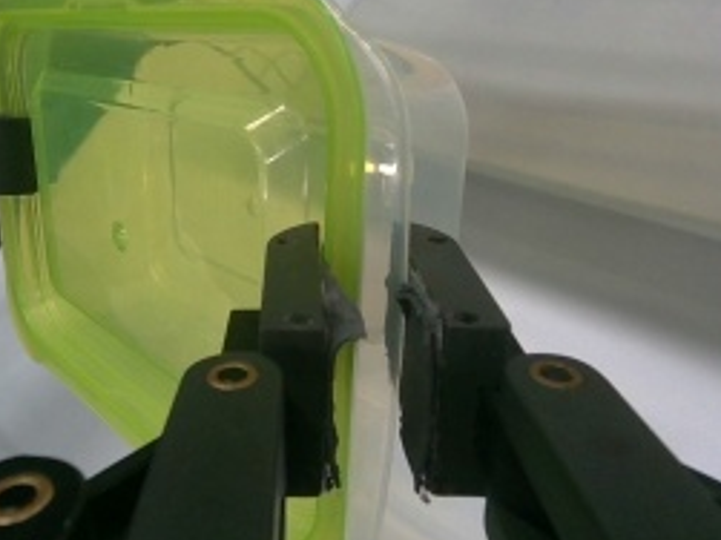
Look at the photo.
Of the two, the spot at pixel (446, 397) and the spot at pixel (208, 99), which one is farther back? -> the spot at pixel (208, 99)
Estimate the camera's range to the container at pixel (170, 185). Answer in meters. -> 0.176 m
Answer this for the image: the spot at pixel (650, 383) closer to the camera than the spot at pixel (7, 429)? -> yes
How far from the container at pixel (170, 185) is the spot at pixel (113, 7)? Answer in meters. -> 0.053 m
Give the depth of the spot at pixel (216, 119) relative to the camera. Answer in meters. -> 0.161 m
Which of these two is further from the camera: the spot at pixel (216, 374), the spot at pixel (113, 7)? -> the spot at pixel (113, 7)
